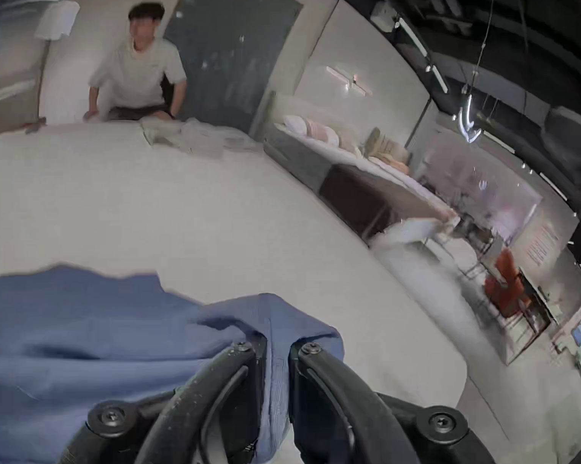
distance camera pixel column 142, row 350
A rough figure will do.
I'd estimate 6in.
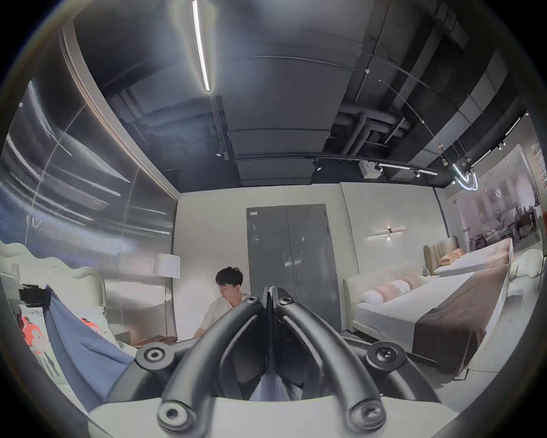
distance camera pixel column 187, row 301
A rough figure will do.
I'd estimate 86in.
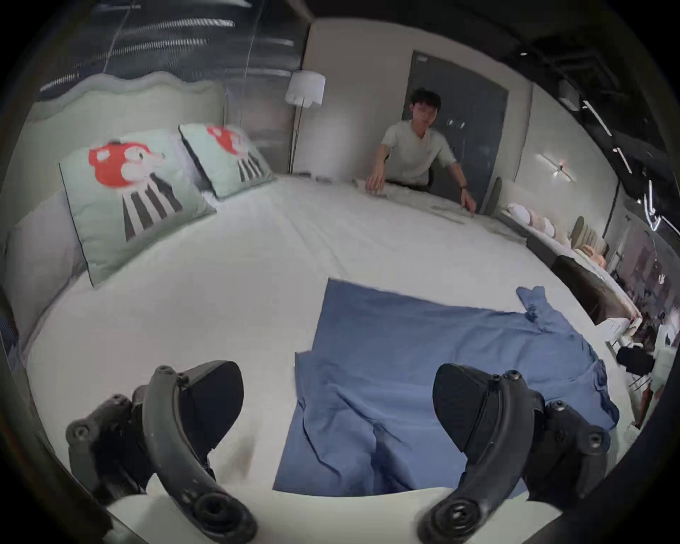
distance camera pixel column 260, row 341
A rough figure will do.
I'd estimate 9in.
